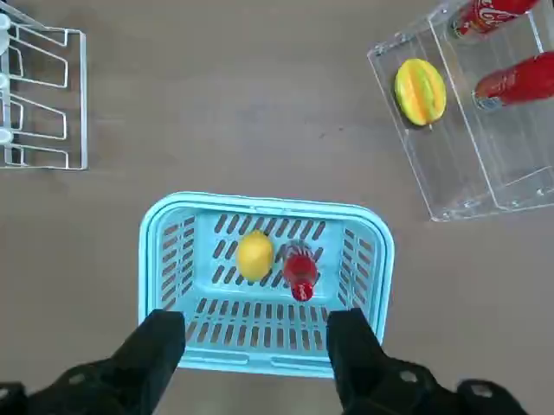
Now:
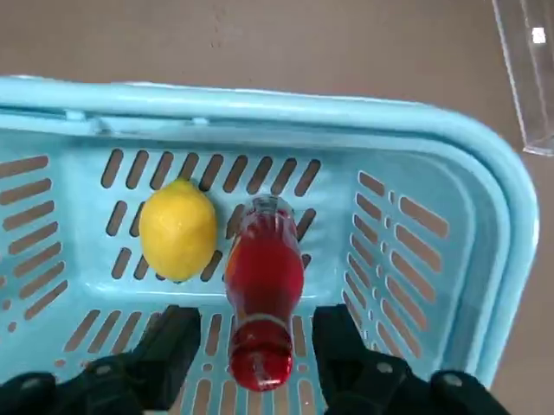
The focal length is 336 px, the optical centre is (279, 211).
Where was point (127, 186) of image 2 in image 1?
[227, 232]
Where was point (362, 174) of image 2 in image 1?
[345, 229]
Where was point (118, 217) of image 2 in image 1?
[220, 248]
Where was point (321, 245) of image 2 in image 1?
[326, 268]
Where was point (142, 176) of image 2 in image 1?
[235, 228]
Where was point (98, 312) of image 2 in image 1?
[205, 299]
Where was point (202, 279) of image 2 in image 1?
[261, 285]
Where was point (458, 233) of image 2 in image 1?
[374, 249]
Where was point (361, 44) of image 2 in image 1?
[344, 168]
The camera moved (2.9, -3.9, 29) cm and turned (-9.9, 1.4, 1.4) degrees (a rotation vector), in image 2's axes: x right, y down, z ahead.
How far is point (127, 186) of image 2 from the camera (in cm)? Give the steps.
Match in image 1: (227, 232)
Lens distortion: small
Corrected for the turn = (227, 232) rotated by (9.9, -1.4, -1.4) degrees = (218, 175)
Disparity in x = 218 - 127 = 91 px
Pixels from centre = 218 - 279 = -61 px
Depth = (focal length * move right - pixels from centre * move ahead) / disparity = (336 * 2.9 - (-61) * 29) / 91 = (974.4 - (-1769)) / 91 = 2743.4 / 91 = 30.1 cm
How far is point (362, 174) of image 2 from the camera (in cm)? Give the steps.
Match in image 1: (345, 229)
Lens distortion: small
Corrected for the turn = (345, 229) rotated by (9.9, -1.4, -1.4) degrees = (337, 169)
Disparity in x = 337 - 362 = -25 px
Pixels from centre = 337 - 279 = 58 px
Depth = (focal length * move right - pixels from centre * move ahead) / disparity = (336 * 2.9 - 58 * 29) / (-25) = (974.4 - 1682) / (-25) = -707.6 / (-25) = 28.3 cm
